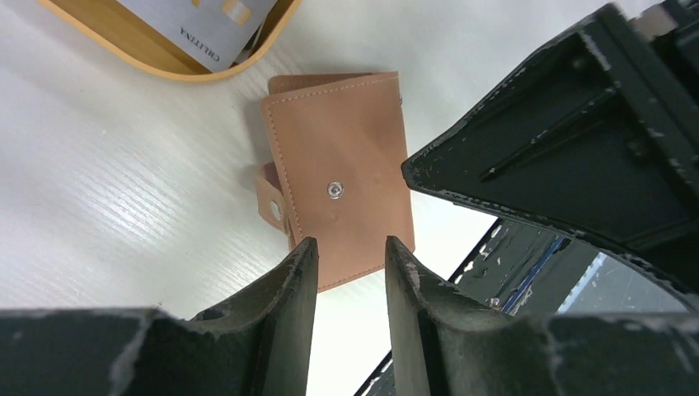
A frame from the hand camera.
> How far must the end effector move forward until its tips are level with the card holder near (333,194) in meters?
0.038 m
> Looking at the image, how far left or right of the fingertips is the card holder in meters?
left by 0.009 m
